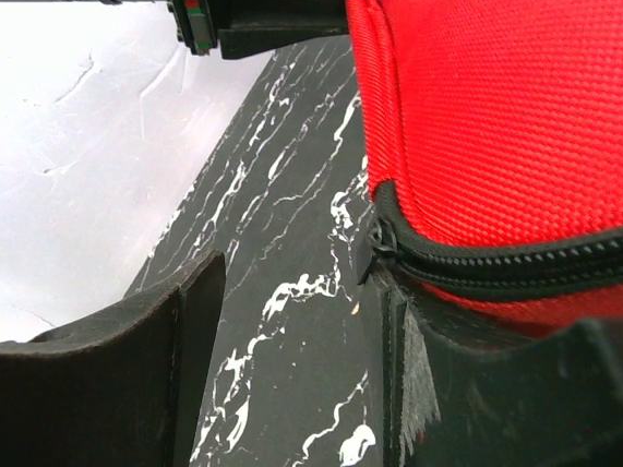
which way to nudge the arm for the red fabric at (525, 112), left or right
Answer:
right
